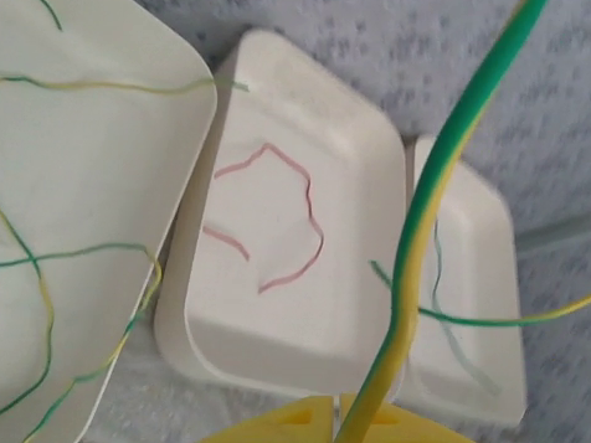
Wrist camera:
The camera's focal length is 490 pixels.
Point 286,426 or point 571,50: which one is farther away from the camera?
point 571,50
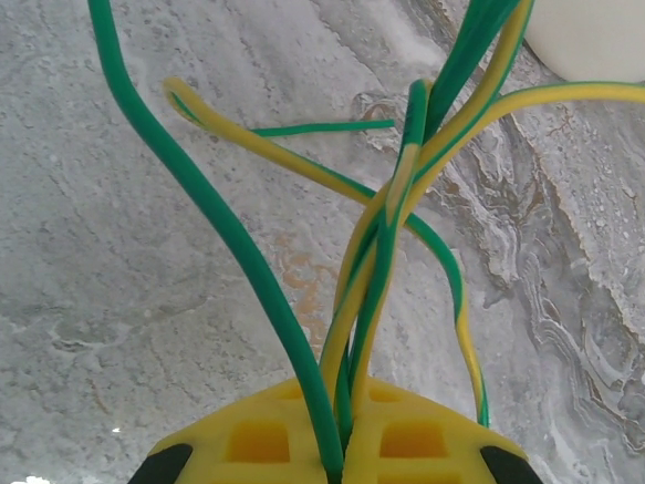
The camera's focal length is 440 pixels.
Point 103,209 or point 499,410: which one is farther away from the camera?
point 499,410
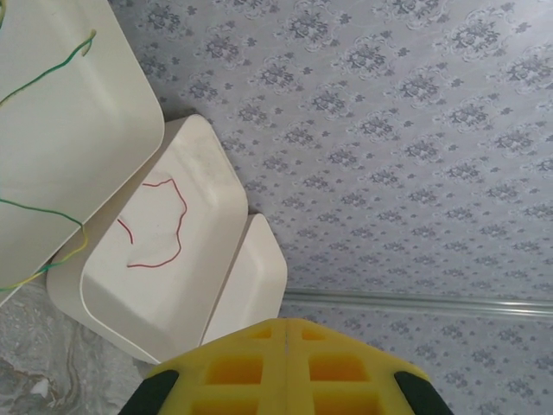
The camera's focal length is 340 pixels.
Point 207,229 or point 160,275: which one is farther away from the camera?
point 207,229
